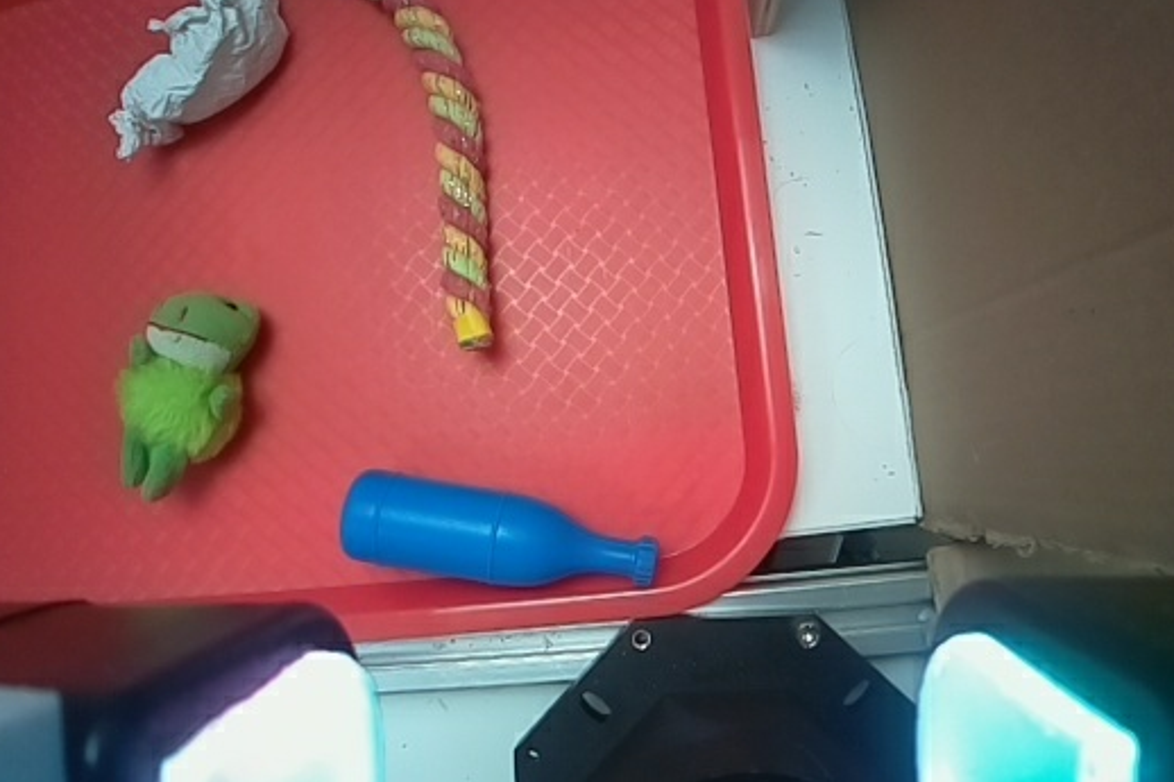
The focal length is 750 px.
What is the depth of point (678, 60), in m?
0.30
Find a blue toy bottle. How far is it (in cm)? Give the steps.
Position in the image: (490, 536)
Edges: (342, 512), (655, 566)
Apparent size = √((655 - 342)² + (566 - 512)²) = 318 px
Actual size ≈ 11.2 cm
Depth = focal length × actual size / apparent size = 750 × 11.2 / 318 = 26.4 cm
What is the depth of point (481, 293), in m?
0.27
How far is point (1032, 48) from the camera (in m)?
0.18
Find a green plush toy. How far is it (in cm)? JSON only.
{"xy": [186, 391], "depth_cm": 26.0}
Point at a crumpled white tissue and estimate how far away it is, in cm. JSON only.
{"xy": [202, 53], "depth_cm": 26.9}
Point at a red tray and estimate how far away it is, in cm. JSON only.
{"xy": [640, 98], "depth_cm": 29.6}
